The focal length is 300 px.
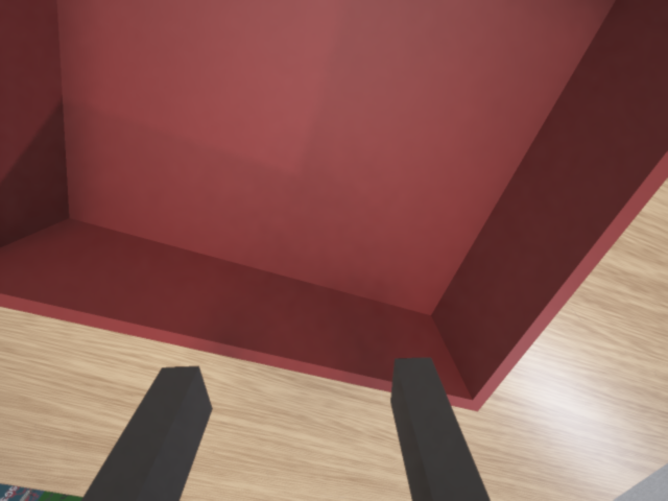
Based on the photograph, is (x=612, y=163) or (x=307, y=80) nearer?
(x=612, y=163)

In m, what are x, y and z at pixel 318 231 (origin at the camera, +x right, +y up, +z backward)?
(-0.010, 0.012, -0.191)

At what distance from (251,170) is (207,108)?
0.038 m

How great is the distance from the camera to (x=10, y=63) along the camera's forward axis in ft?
0.414

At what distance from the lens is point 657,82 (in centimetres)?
11.3

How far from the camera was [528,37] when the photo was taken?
147 mm

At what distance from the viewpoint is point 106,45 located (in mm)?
146

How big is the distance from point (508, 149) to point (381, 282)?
0.366ft

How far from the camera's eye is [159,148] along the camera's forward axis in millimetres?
167

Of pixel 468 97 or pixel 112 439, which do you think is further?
pixel 112 439

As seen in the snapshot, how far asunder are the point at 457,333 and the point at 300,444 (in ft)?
0.683

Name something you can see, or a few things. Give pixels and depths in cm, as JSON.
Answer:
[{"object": "bin", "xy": [326, 172], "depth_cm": 17.5}]

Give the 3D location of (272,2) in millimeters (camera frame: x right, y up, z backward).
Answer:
(-29, 117, -140)

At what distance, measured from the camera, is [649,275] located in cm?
21.4

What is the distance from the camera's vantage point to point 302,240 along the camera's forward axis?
193 millimetres

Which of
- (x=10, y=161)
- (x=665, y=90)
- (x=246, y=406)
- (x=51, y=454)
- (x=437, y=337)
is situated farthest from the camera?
(x=51, y=454)

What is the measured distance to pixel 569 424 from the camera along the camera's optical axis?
11.29 inches

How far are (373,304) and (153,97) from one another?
0.179 metres
